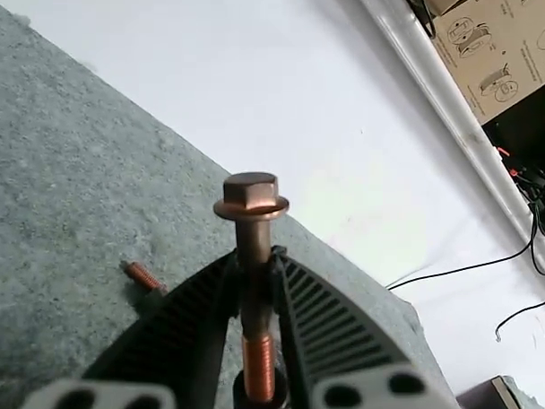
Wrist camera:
camera range to the copper bolt at (252, 224):
118 mm
the loose bolt at (145, 275) depth value:
270 mm
pixel (403, 239) depth value:
670 mm
direct distance pixel (315, 286)–the copper bolt at (252, 224):
25 mm
line length pixel (295, 188) to pixel (403, 239):
234 mm
